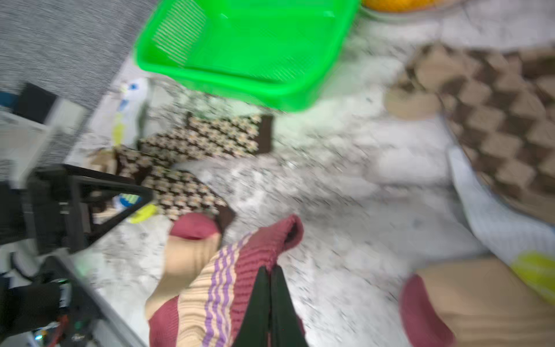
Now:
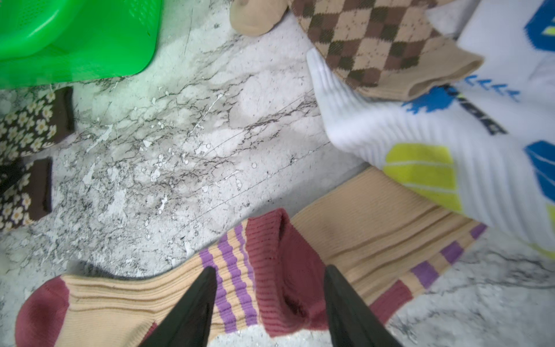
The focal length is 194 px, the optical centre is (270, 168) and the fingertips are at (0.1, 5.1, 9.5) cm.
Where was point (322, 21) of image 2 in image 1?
[472, 132]
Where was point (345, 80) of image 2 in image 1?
[489, 185]
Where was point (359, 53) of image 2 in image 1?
[504, 168]
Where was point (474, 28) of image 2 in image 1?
out of view
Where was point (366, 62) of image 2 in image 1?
[509, 177]
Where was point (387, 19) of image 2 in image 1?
[535, 152]
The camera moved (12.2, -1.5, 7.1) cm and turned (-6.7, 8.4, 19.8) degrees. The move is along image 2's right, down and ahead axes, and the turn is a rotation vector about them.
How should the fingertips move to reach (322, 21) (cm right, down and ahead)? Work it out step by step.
In image 1: (472, 132)
Lens distortion: small
With the camera's turn undone = (472, 132) rotated by (6.7, -8.4, -19.8) degrees = (403, 57)
Parallax in x = 403 - 322 = 81 px
Pixels from centre = 403 - 270 = 133 px
Depth = (focal length · move right - pixels from centre · move ahead) / parallax = (194 · 12.2 - 133 · 7.1) / 81 = (2366.8 - 944.3) / 81 = 1422.5 / 81 = 17.6 cm
Right of the camera ≈ 4.8 cm
Down from the camera ≈ -12.4 cm
Offset = (right, down, depth) - fingertips = (4.8, -12.4, 17.6) - (0.1, 5.1, 9.5) = (4.7, -17.5, 8.1) cm
Is that point where the fingertips would close? no
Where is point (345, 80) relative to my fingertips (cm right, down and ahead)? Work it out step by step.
In image 1: (489, 185)
Lens distortion: small
With the camera's turn undone = (489, 185) rotated by (6.7, -8.4, -19.8) degrees = (427, 100)
Parallax in x = 427 - 345 = 82 px
Pixels from centre = 427 - 270 = 157 px
Depth = (focal length · move right - pixels from centre · move ahead) / parallax = (194 · 12.2 - 157 · 7.1) / 82 = (2366.8 - 1114.7) / 82 = 1252.1 / 82 = 15.3 cm
Right of the camera ≈ 6.0 cm
Down from the camera ≈ -6.5 cm
Offset = (right, down, depth) - fingertips = (6.0, -6.5, 15.3) - (0.1, 5.1, 9.5) = (5.9, -11.6, 5.8) cm
Is that point where the fingertips would close? no
